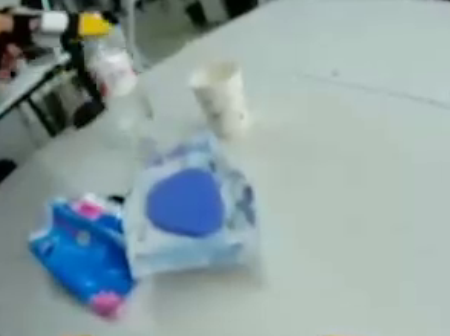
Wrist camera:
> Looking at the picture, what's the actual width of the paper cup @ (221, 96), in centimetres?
5.3cm.
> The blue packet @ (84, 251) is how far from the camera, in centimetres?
30.2cm.
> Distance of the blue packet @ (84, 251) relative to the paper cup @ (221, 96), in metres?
0.235m.
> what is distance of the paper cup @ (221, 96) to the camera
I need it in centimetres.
37.8cm.
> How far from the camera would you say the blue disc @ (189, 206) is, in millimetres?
317mm.
